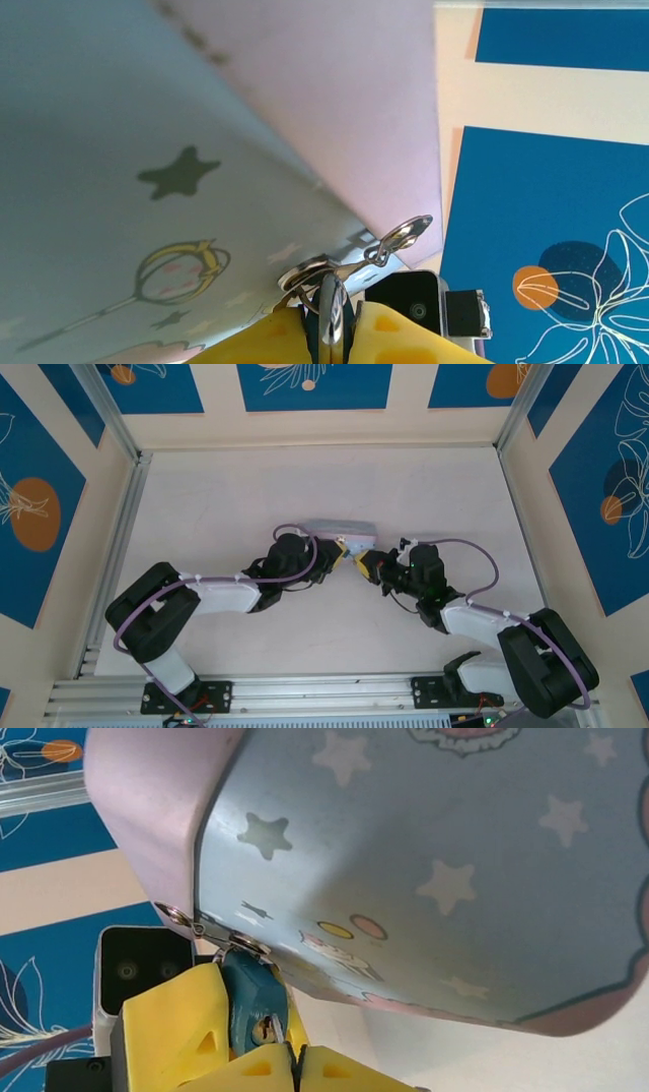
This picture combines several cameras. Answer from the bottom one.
Prompt: sideways offset the small riveted clasp at (237,943) vs gripper
Response: left 1.6 centimeters

Prompt: Horizontal and vertical move so the jaws point at the padlock at (253,1000)?
Response: left 1.1 centimeters, up 0.4 centimeters

Prompt: How far up or down in the gripper frame must the TCP shift to be aligned with the small riveted clasp at (237,943)?
Response: up 1.1 centimeters

Prompt: Along the approach vector, what's the offset from the TCP to the small riveted clasp at (237,943)?
Response: ~3.3 centimeters

